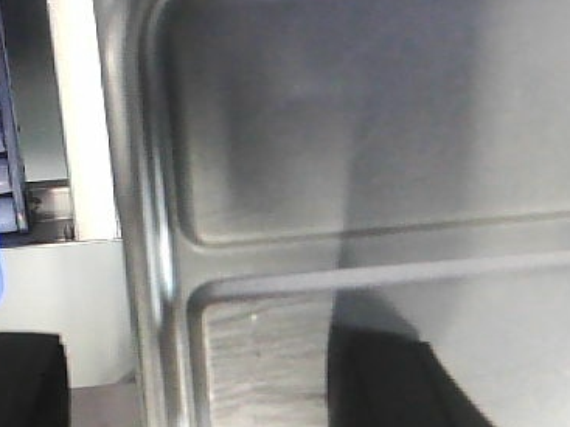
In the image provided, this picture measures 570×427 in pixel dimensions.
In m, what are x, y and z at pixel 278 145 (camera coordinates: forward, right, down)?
(0.110, -0.001, -0.010)

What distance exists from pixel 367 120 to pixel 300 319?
0.109 feet

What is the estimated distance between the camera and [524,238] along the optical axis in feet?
0.41

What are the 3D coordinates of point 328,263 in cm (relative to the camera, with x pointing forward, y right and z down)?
(12.0, 0.7, 0.8)

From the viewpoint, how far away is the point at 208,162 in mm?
108

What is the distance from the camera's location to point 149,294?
0.11 metres

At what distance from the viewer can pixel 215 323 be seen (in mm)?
119

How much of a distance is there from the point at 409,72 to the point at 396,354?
40 mm

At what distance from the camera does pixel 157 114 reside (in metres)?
0.10

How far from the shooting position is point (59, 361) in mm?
113

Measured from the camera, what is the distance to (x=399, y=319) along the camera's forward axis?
0.13 m

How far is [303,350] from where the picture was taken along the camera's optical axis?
0.12 meters

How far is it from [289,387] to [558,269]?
0.05 metres

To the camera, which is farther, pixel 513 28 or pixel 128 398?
pixel 128 398

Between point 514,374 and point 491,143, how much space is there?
0.138 ft

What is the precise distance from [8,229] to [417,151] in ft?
2.04

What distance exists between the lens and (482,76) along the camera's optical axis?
0.11 metres

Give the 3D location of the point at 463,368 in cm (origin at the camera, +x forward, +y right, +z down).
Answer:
(13.2, 2.9, 2.6)

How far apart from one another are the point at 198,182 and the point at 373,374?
0.118 ft
